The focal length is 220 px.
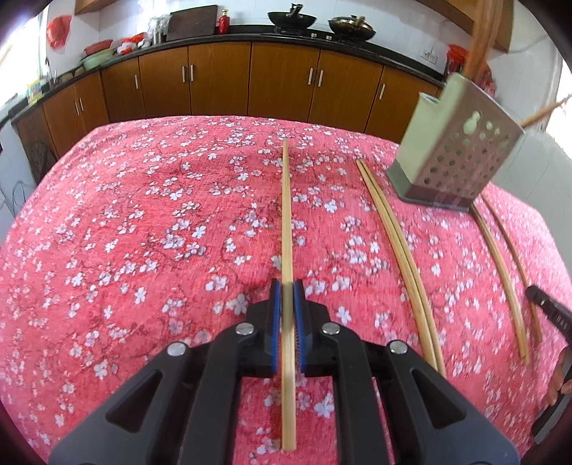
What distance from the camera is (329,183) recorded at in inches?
7.94

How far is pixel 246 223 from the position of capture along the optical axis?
158 millimetres

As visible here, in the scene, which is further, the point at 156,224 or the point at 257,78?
the point at 257,78

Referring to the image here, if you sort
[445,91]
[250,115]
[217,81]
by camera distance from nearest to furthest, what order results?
[445,91], [217,81], [250,115]

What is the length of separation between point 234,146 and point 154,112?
1.465 metres

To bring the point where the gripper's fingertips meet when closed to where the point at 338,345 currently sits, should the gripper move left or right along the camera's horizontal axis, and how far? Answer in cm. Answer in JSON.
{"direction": "right", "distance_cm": 1.9}

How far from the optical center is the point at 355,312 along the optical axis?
125 millimetres

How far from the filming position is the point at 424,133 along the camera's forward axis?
0.522ft

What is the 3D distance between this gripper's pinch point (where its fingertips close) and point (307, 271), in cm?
2.0

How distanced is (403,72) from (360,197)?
133.3 cm

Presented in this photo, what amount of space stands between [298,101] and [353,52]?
462 mm

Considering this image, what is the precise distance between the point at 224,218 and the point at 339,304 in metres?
0.100

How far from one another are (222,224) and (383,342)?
0.443 feet

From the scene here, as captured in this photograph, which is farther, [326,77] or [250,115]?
[250,115]

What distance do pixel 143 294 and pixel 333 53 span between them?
52.87 inches

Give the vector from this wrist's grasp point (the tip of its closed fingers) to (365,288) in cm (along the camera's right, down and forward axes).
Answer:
(5.4, 0.1, 0.6)

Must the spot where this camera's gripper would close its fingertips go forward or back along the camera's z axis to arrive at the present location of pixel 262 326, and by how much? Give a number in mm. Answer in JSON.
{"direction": "back", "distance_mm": 49}

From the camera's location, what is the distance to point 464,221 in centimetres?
20.2

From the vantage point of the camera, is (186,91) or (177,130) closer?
(177,130)

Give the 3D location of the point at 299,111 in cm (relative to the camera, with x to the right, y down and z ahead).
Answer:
(9.2, -75.0, 120.0)

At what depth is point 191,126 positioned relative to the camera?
252 mm

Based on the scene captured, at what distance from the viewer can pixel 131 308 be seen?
0.105 metres

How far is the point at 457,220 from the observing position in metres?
0.200

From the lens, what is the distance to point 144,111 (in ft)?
3.745

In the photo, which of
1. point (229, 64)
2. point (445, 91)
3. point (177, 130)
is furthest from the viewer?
point (229, 64)

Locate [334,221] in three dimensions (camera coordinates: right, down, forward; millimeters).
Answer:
(39, -9, 169)

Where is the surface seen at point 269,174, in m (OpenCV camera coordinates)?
(-0.015, -0.055, 0.198)
